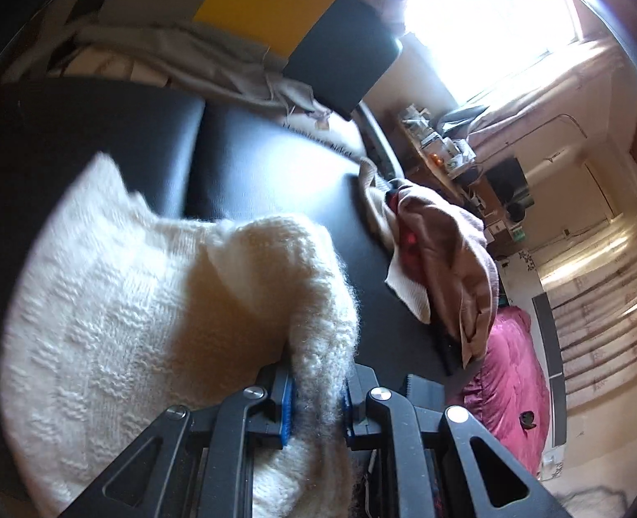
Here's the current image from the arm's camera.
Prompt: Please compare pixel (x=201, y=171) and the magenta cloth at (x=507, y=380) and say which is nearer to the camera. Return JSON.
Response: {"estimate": "pixel (x=201, y=171)"}

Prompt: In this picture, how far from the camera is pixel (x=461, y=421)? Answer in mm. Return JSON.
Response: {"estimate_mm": 58}

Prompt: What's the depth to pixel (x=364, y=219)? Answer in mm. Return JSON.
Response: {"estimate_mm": 472}

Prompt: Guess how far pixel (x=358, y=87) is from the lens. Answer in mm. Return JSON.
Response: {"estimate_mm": 850}

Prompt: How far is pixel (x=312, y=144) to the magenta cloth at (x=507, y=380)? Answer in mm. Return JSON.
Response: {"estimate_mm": 1237}

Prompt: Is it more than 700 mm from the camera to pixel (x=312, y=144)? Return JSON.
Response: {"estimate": false}

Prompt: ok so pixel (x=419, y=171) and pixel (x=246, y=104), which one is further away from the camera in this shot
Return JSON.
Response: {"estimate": "pixel (x=419, y=171)"}

